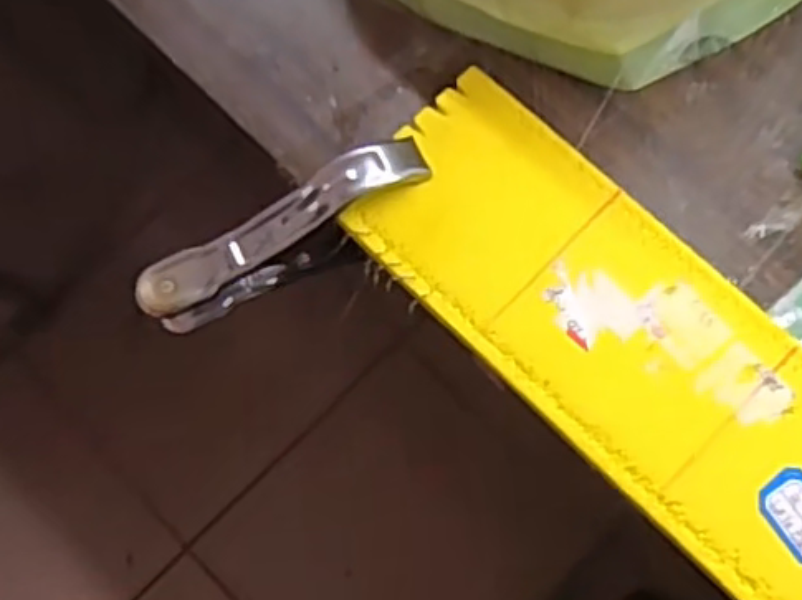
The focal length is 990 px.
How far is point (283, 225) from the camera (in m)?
0.364
